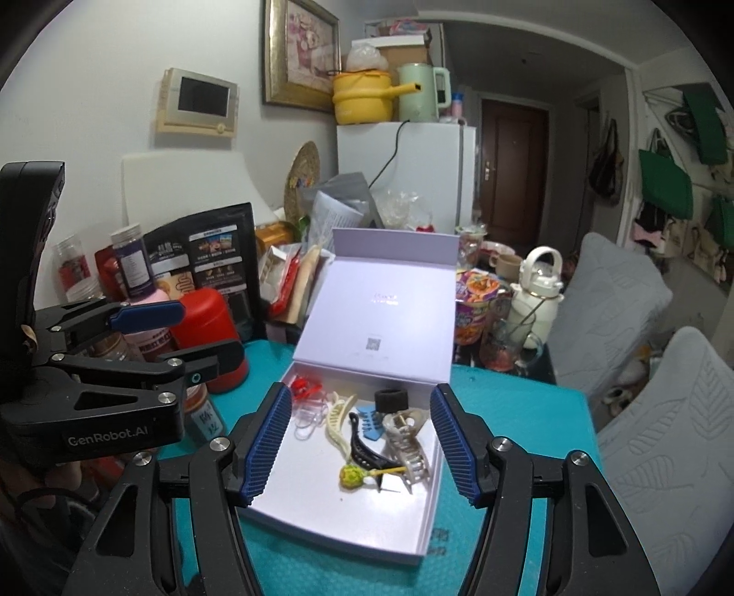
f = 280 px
Q: Give me the range from the camera to the surface at (451, 518). Answer in a sentence.
A: The surface at (451, 518) sits 241 mm from the camera.
Q: I'd like the distance from the camera to the surface at (208, 202). Answer in a sentence.
A: The distance from the camera to the surface at (208, 202) is 536 mm.
Q: How much distance separates the camera from the surface at (191, 154)? Answer in a sentence.
A: Seen from the camera, the surface at (191, 154) lies at a depth of 467 mm.
Q: Is the distance from the camera to the surface at (497, 201) smaller than the distance from the camera to the surface at (378, 540)? Reply YES or NO.
A: NO
Q: Along the viewing direction, how far away is the surface at (249, 452)? Answer in a sentence.
A: The depth of the surface at (249, 452) is 73 mm.
Q: how far is the surface at (497, 201) from the surface at (378, 540) in real life
Answer in a sentence.
A: The vector from the surface at (378, 540) to the surface at (497, 201) has a length of 3882 mm.
Q: what depth is the surface at (353, 188) at
Answer in a sentence.
A: The camera sees the surface at (353, 188) at a depth of 577 mm.
